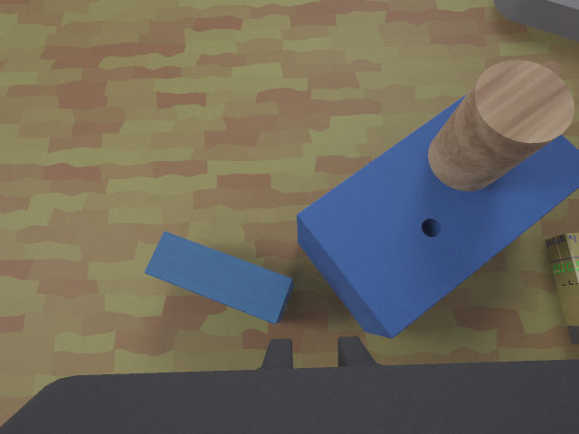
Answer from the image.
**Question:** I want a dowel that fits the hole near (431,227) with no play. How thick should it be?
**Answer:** 0.8 centimetres.

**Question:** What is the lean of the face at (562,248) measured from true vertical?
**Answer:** 0°.

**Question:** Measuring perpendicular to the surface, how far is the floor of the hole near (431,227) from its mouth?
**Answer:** 1.4 centimetres.

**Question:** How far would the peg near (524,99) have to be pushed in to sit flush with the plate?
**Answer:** 4.3 centimetres.

